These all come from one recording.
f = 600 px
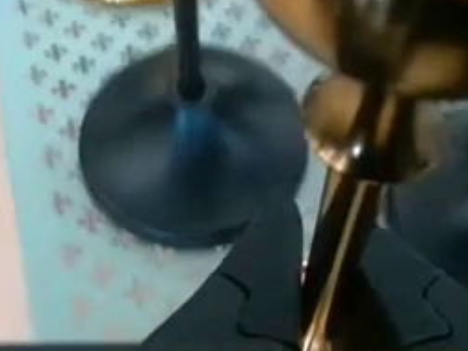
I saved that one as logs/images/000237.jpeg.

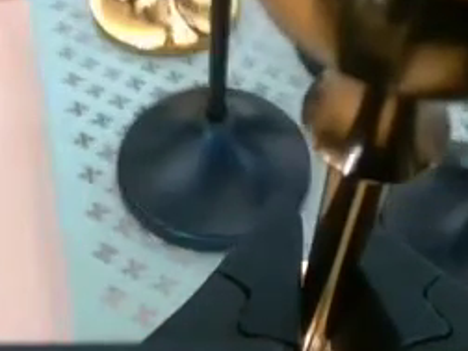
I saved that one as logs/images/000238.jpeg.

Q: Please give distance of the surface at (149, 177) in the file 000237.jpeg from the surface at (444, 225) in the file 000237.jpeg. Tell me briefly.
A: They're about 3.1 inches apart.
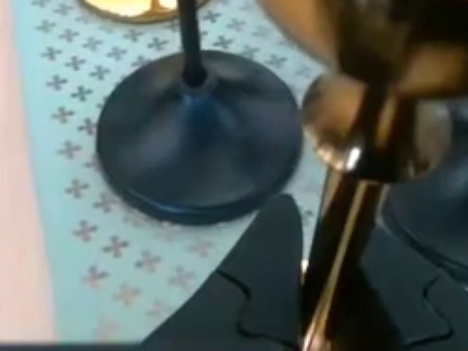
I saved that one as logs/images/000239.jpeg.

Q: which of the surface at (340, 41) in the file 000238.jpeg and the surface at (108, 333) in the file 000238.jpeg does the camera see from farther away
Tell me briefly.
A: The surface at (108, 333) in the file 000238.jpeg, it's more distant.
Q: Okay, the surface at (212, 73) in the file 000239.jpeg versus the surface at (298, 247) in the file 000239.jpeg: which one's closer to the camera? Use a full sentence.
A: It looks like the surface at (298, 247) in the file 000239.jpeg is nearer.
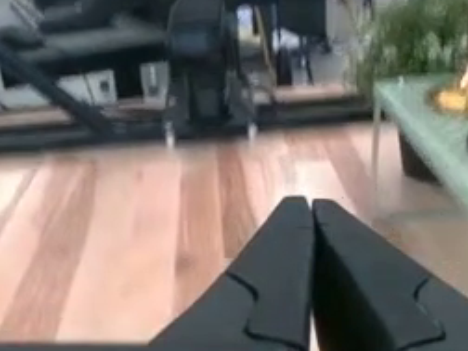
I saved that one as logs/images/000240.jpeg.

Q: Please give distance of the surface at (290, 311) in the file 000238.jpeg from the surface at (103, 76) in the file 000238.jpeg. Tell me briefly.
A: I get 7.6 inches.
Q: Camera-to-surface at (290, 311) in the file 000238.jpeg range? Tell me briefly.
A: Maybe 2.6 inches.
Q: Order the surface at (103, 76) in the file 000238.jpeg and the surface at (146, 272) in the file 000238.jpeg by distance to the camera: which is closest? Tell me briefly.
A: The surface at (146, 272) in the file 000238.jpeg, it seems.
